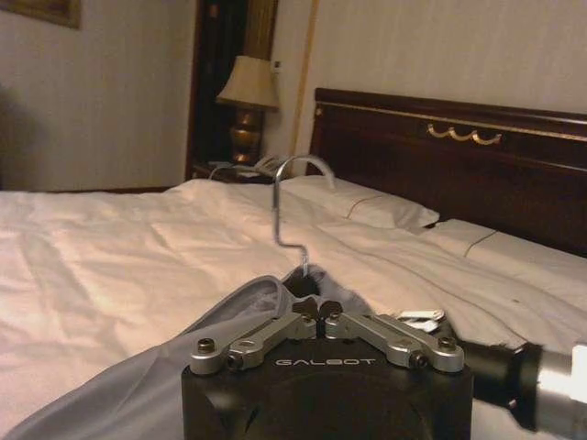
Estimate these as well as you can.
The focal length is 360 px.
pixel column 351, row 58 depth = 219 cm
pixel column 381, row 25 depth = 203 cm
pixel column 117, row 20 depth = 301 cm
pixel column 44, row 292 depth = 73 cm
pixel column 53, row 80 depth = 285 cm
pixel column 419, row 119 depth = 187 cm
